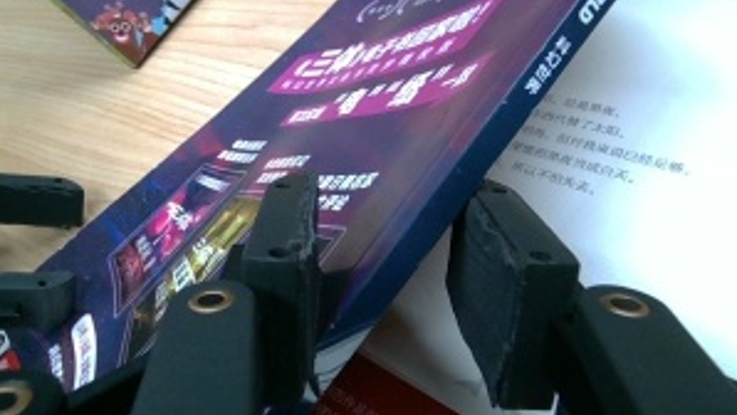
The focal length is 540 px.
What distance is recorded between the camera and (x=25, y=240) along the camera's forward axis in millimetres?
254

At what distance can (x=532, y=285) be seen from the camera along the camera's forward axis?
75 millimetres

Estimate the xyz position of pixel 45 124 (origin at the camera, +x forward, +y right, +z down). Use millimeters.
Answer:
(306, -192, -49)

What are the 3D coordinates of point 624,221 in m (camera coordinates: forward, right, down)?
(0.131, 0.061, 0.003)

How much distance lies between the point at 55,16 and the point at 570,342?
438 millimetres

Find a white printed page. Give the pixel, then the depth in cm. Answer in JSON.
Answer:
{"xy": [708, 151], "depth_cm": 13.4}

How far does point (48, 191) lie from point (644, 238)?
22.8cm

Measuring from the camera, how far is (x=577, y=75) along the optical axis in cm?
15.9

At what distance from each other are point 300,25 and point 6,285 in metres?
0.18

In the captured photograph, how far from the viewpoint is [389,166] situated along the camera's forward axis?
0.11 metres

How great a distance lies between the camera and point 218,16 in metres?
0.31

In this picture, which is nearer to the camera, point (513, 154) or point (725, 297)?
point (725, 297)

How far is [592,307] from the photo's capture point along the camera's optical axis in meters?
0.07

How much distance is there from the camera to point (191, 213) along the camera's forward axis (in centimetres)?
18.6

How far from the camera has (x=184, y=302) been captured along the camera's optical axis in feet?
0.23

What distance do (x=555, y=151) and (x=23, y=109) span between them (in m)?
0.32

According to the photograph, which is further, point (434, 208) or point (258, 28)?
point (258, 28)

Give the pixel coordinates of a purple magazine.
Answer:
[374, 114]

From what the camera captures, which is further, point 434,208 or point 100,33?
point 100,33
